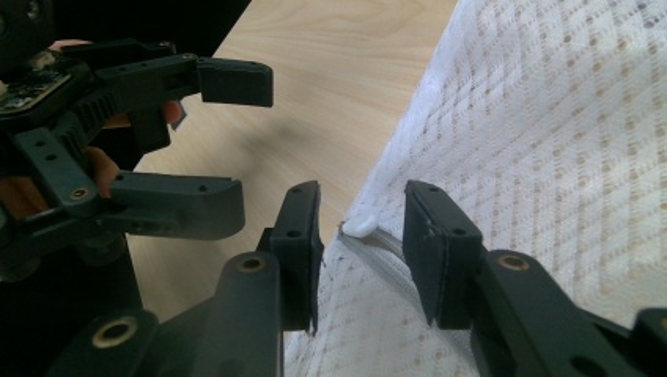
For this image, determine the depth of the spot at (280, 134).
8.6 in
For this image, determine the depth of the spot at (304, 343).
5.6 in
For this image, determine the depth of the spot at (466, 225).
2.7 in
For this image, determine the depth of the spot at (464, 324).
2.8 in
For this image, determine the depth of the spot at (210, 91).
7.6 in
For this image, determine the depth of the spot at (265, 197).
7.9 in
